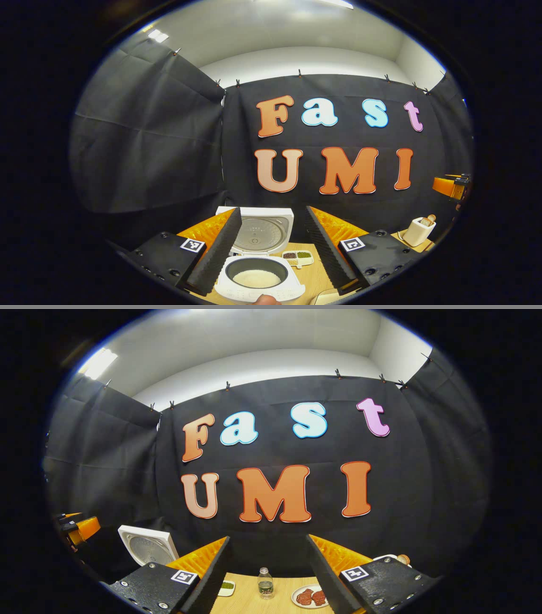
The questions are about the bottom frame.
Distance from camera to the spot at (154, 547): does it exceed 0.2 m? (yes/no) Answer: yes
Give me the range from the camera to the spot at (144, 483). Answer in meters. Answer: 0.784
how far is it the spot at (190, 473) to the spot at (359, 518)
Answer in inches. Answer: 40.5
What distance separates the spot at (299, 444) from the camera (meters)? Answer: 0.776
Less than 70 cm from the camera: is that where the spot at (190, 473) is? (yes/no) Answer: no
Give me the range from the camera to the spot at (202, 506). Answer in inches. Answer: 32.2
